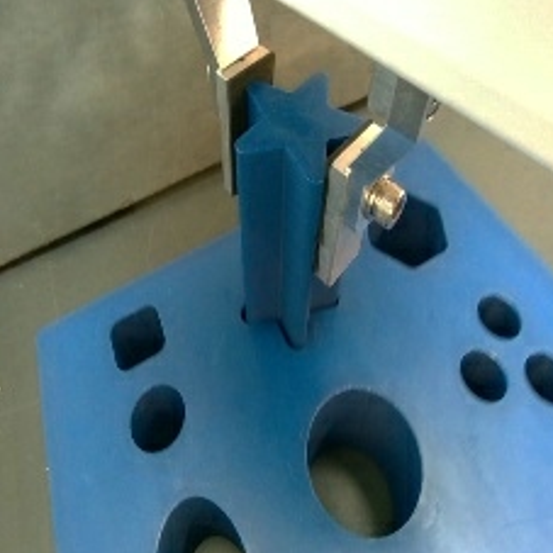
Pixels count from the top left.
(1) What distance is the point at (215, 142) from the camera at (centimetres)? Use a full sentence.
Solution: The estimated depth of the point at (215, 142) from the camera is 30.2 cm.
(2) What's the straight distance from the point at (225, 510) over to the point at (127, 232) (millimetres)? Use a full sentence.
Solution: Going straight from the point at (225, 510) to the point at (127, 232) covers 188 mm.
